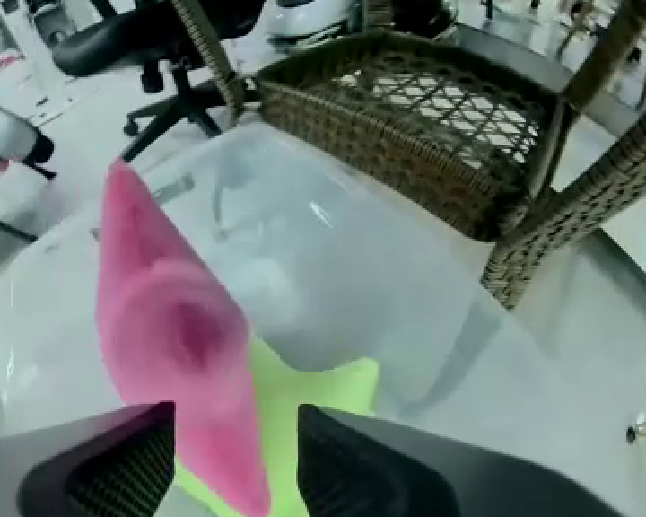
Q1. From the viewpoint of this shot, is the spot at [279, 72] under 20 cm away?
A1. no

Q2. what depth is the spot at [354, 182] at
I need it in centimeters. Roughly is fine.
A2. 33 cm

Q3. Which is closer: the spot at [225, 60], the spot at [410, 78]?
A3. the spot at [225, 60]

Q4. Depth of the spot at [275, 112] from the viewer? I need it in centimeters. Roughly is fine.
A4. 35 cm

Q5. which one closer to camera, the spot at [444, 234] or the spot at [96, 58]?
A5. the spot at [444, 234]

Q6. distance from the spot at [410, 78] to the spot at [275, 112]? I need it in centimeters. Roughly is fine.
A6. 25 cm

